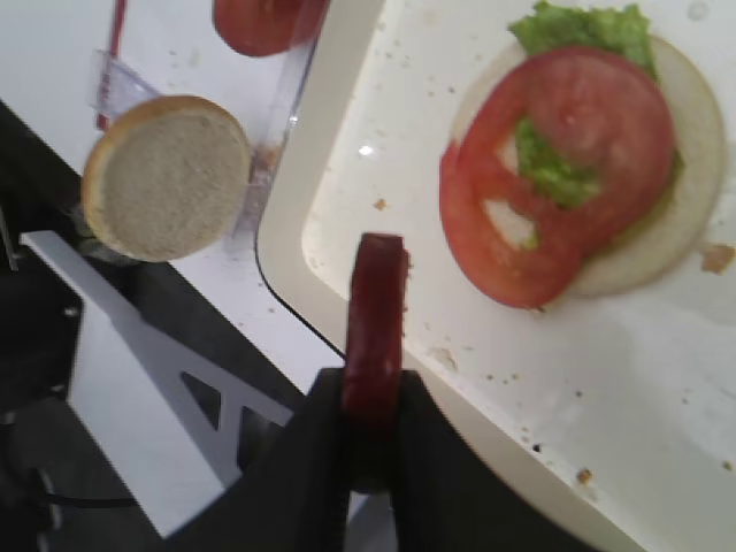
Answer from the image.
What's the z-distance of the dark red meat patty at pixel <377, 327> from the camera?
9.0 cm
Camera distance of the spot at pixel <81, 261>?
41.2 cm
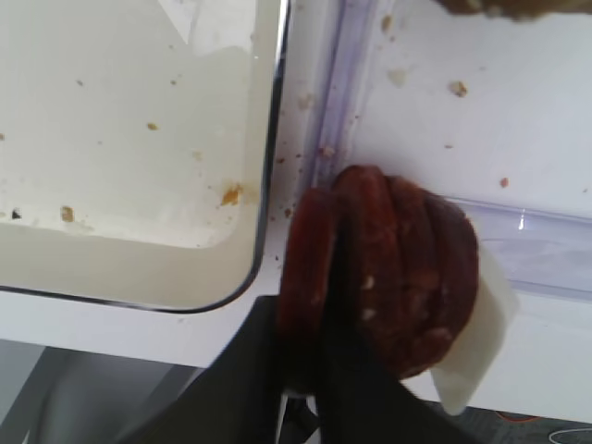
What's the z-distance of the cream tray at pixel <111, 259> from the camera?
16.8 cm
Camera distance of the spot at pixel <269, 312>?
10.6 cm
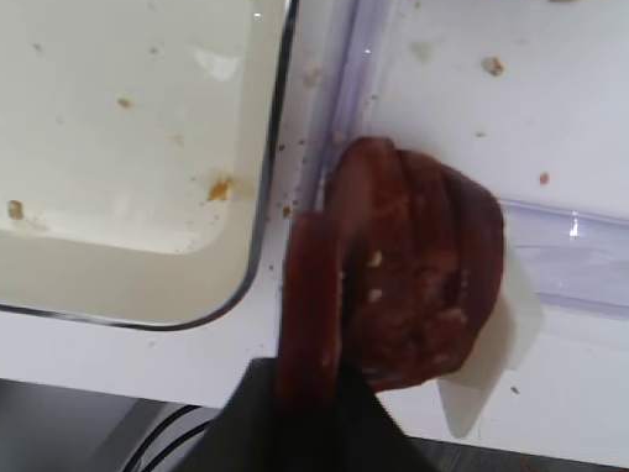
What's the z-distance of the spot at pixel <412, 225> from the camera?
12.8 cm
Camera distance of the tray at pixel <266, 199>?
15.8 cm
